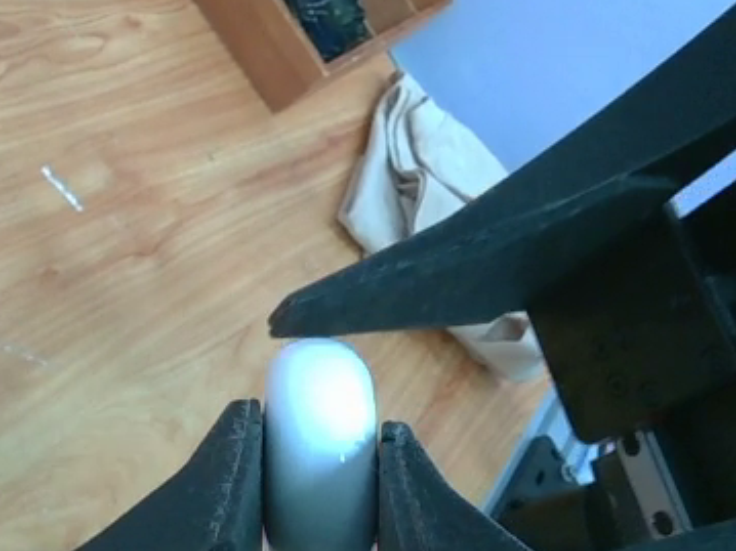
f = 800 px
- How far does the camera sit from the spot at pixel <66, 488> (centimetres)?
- about 31.7 cm
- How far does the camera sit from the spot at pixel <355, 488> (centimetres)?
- about 13.0 cm
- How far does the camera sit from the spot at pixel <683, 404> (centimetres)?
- about 18.1 cm
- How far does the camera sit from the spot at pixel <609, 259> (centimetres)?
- about 19.5 cm
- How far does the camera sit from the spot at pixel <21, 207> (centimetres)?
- about 35.7 cm
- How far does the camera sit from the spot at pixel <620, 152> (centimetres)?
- about 16.3 cm
